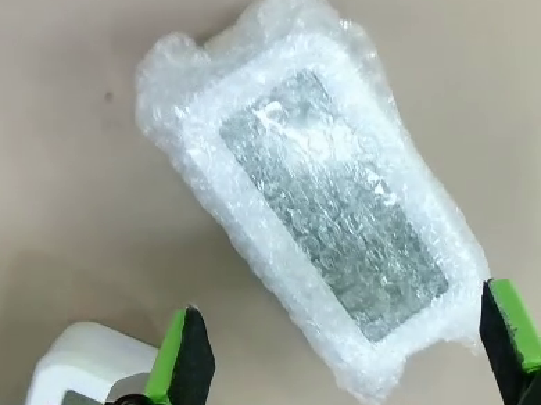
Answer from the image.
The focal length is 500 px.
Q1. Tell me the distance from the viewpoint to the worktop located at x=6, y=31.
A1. about 8.0 inches

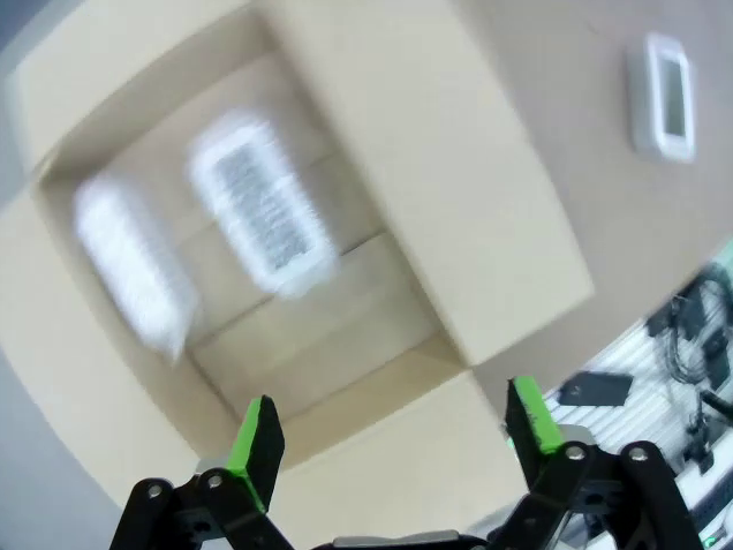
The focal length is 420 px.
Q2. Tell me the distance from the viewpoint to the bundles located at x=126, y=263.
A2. about 12.8 inches

